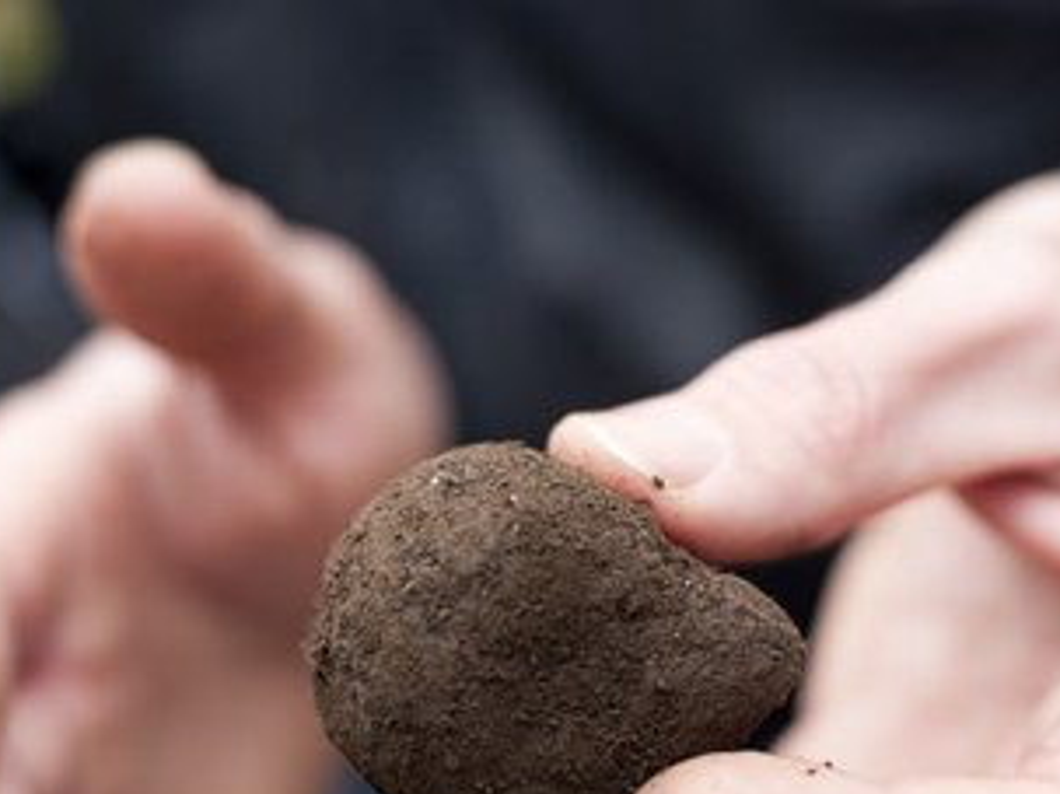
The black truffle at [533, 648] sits 31.8 cm from the camera.
